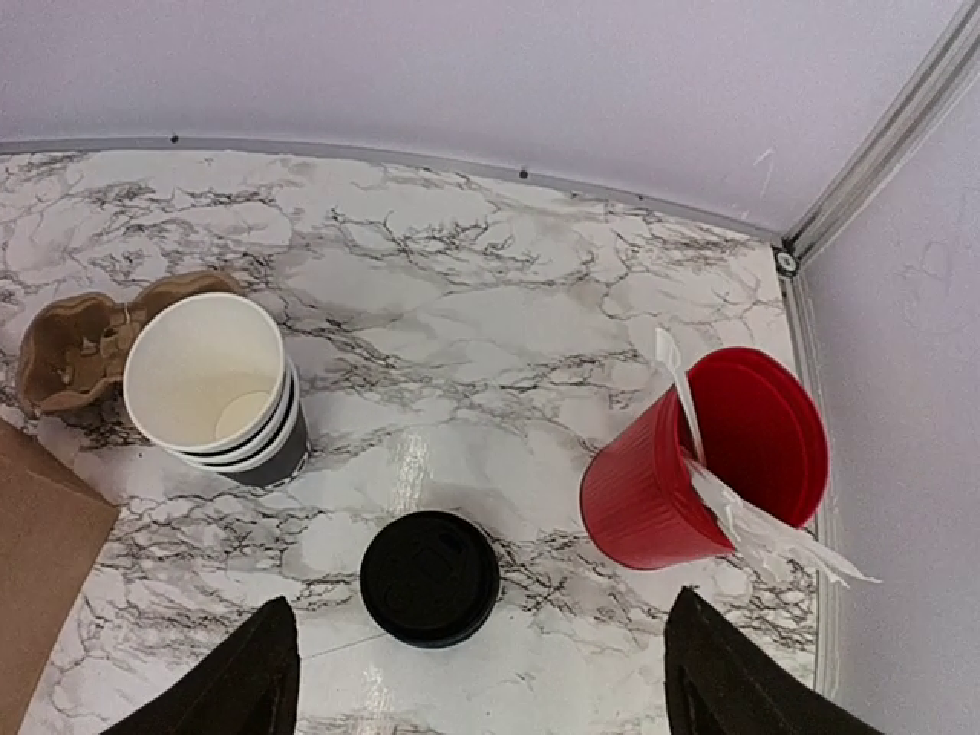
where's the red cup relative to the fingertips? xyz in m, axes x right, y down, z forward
[0.093, 0.034, 0.183]
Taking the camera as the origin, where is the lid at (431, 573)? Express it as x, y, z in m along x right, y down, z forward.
[-0.028, 0.129, 0.306]
